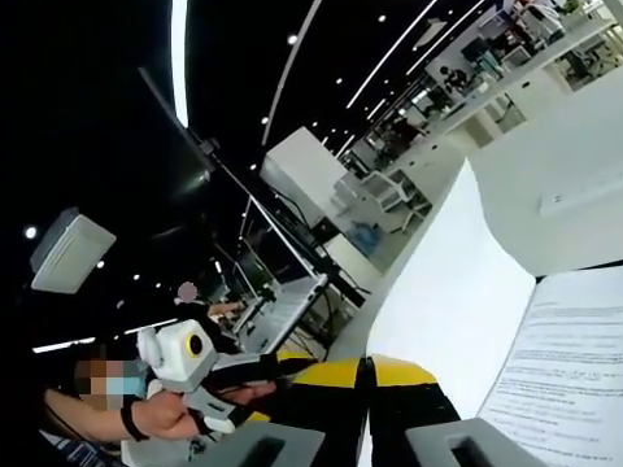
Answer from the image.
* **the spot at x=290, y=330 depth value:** 0.6 meters
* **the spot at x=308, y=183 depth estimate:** 4.6 meters
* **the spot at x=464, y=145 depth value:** 2.3 meters
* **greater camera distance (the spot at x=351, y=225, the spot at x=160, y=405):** the spot at x=351, y=225
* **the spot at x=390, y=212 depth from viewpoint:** 3.5 meters
